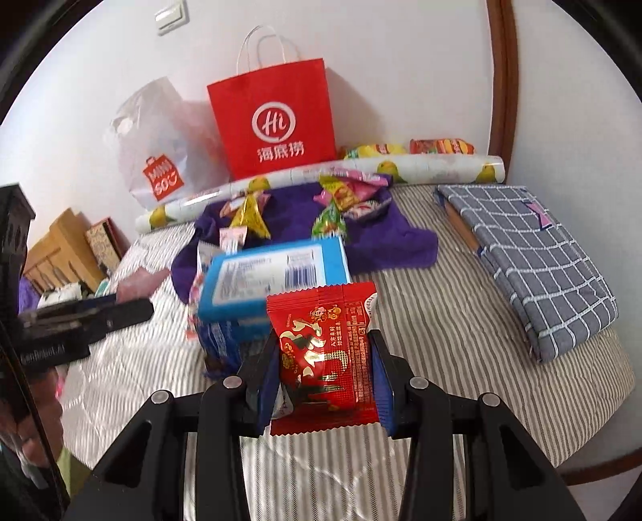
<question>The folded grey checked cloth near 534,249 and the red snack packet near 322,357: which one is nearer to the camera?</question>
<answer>red snack packet</answer>
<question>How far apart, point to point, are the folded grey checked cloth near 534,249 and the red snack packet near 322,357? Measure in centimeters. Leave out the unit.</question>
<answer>35.5</answer>
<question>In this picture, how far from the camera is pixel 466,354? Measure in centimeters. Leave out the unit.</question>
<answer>21.0</answer>
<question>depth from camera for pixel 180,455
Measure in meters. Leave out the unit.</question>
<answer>0.051</answer>
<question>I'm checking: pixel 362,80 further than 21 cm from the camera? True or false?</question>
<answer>True.</answer>
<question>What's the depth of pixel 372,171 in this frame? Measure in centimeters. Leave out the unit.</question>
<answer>43.1</answer>
